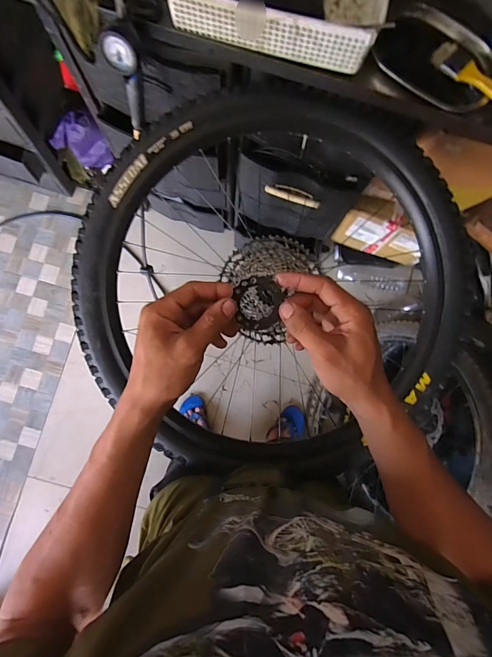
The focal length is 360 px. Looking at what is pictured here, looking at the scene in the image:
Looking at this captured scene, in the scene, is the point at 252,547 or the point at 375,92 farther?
the point at 375,92

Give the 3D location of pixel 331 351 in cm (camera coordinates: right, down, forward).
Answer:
(7.8, 2.1, 32.6)

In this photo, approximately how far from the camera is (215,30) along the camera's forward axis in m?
0.554

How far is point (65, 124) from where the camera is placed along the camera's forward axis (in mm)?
1106

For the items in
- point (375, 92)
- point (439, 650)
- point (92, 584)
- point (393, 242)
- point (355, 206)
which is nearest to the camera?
point (439, 650)

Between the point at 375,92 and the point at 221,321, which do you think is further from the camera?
the point at 375,92

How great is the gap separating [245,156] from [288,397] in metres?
0.854

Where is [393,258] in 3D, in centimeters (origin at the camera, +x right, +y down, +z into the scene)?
(55.4, -26.2, 135.4)

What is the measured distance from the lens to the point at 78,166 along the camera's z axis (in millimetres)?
1331

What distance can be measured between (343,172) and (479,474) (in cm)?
74.2

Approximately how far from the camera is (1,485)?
1284 mm

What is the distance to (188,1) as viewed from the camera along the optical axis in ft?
1.726

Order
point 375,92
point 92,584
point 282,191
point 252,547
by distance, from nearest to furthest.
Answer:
point 252,547 → point 92,584 → point 375,92 → point 282,191

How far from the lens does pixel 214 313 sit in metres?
0.336

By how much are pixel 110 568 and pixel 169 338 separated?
0.759 ft

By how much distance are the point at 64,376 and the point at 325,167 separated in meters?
1.134

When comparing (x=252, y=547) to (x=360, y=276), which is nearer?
(x=252, y=547)

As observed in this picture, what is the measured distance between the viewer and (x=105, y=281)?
669 millimetres

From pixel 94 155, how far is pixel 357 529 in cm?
131.8

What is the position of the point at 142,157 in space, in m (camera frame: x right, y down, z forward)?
(-0.185, -0.306, 0.643)

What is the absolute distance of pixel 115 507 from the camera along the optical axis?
34.1 centimetres

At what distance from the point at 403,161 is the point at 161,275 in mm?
981

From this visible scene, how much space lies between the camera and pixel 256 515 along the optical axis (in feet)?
1.152
